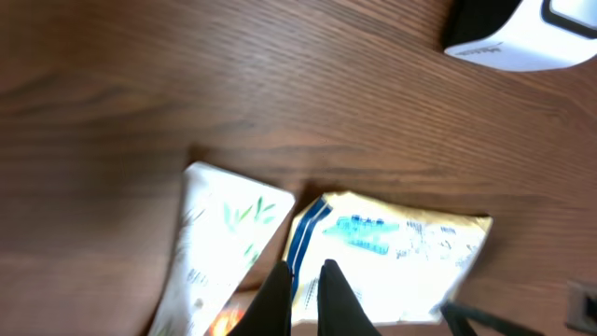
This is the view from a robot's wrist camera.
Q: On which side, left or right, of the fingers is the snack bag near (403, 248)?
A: Easy: right.
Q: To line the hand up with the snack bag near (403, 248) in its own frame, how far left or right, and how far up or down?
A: The gripper should go 9.0 cm to the right and 10.5 cm down.
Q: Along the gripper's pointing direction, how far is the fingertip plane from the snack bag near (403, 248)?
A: Still 13.4 cm.
